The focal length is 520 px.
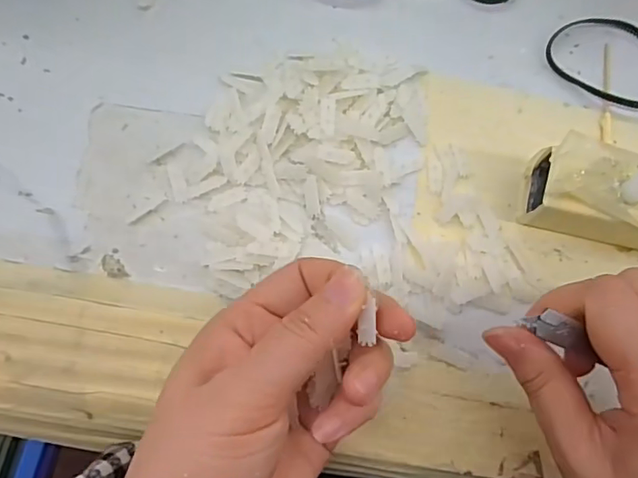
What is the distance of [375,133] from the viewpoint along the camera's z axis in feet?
0.837

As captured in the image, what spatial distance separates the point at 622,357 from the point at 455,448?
0.099 m

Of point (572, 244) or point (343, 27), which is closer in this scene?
point (572, 244)

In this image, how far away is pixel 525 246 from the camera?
250 millimetres

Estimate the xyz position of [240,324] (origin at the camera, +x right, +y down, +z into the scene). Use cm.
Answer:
(-2.9, 3.2, 19.6)

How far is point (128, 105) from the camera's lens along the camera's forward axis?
10.81 inches

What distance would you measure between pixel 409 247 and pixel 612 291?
0.328 ft

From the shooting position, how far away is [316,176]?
0.255 metres

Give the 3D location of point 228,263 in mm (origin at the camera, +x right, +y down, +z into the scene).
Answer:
(-42, 12, 249)

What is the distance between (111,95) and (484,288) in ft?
0.683

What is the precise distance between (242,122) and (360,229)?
79 mm

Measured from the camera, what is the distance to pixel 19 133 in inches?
10.74

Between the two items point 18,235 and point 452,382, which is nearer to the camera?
point 452,382

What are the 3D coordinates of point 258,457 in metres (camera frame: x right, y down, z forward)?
(-0.018, 0.069, 0.161)

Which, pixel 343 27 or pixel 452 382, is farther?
pixel 343 27

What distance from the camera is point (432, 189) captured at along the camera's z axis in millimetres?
256

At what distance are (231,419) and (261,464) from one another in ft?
0.060

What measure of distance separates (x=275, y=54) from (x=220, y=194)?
0.079 m

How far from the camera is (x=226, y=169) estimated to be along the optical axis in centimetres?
25.8

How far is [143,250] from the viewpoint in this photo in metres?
0.258

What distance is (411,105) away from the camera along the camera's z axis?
0.265m
